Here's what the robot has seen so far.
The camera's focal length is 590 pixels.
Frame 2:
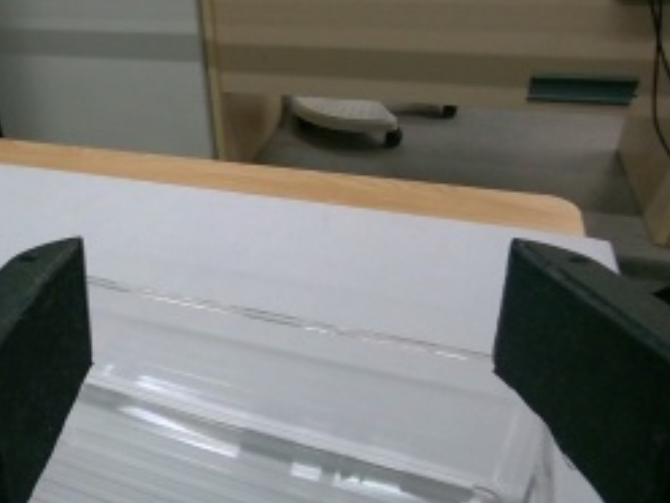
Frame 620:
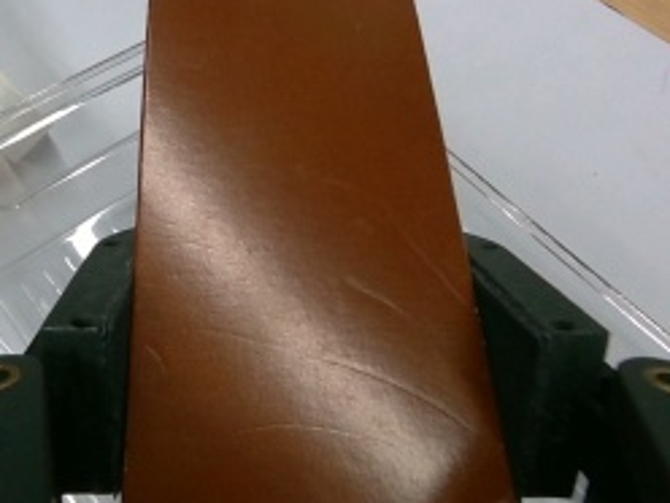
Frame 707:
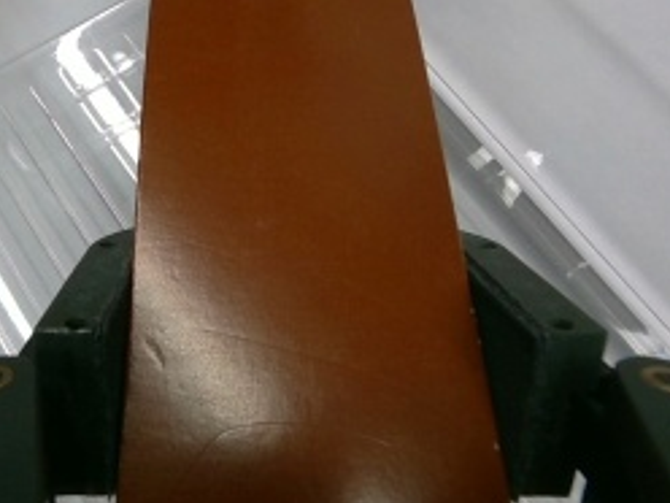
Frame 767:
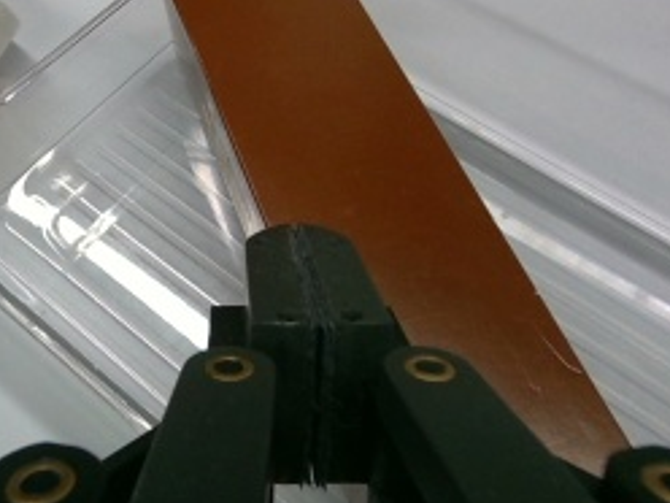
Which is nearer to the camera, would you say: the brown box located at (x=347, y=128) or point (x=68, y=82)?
The brown box located at (x=347, y=128).

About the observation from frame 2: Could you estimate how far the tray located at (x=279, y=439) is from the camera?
0.291 m.

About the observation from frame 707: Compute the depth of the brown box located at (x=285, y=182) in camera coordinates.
0.088 m.

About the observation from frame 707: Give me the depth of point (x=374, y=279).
0.084 m.

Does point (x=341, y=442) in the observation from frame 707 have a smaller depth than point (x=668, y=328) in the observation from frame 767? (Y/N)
Y.

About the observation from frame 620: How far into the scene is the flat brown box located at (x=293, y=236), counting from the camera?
0.086 m.

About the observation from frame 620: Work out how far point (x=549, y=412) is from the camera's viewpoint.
0.075 m.

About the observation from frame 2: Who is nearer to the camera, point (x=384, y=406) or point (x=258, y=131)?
Point (x=384, y=406).

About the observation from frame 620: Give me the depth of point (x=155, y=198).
0.084 m.

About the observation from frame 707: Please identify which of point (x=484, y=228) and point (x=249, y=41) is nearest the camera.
Point (x=249, y=41).

